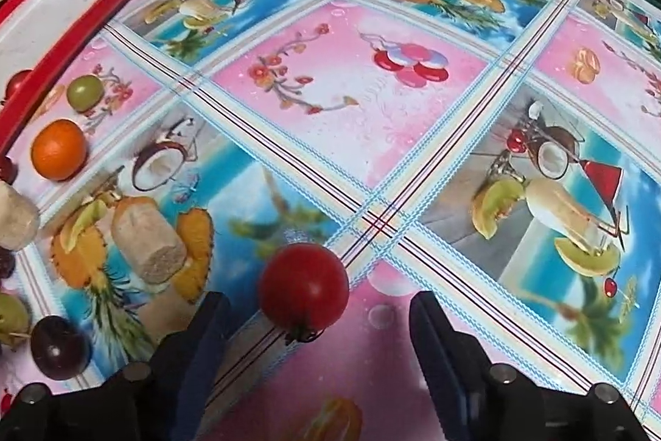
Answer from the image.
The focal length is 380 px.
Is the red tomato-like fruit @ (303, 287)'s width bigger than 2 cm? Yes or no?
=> Yes
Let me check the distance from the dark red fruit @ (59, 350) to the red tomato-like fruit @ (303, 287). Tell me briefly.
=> Straight line: 10.3 cm.
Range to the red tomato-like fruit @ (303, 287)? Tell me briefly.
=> 11.6 cm from the camera.
